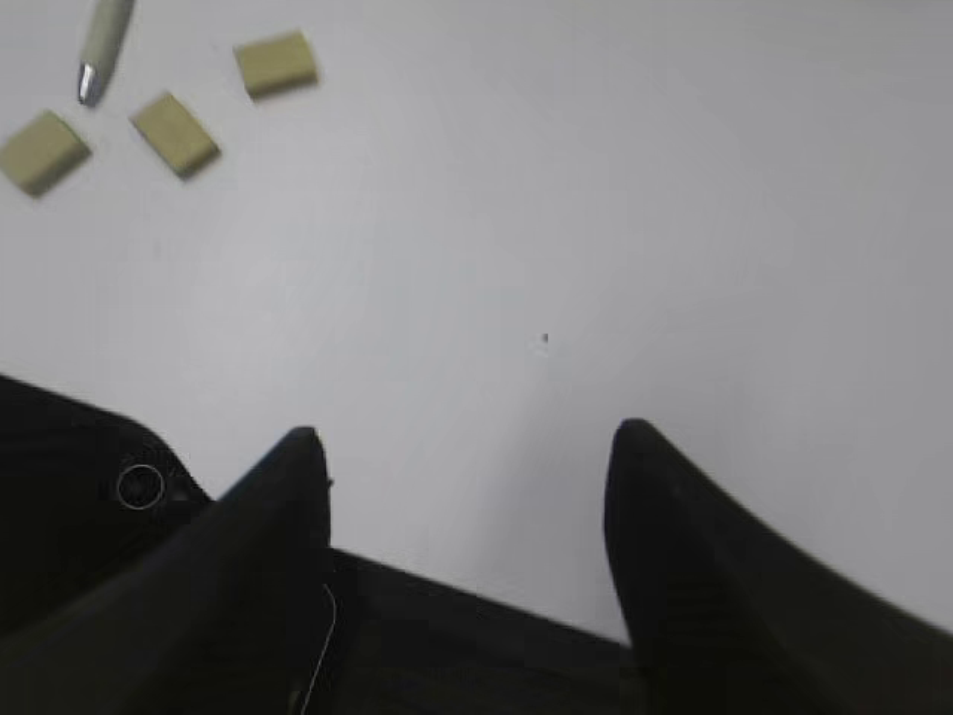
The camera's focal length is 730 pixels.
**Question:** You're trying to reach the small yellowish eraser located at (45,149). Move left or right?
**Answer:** left

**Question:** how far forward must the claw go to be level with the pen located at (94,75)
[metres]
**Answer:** 0.234 m

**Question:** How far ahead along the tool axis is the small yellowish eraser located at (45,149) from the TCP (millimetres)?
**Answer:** 211 mm

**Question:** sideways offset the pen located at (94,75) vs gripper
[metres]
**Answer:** left 0.156 m

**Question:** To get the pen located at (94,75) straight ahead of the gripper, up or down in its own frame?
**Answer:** up

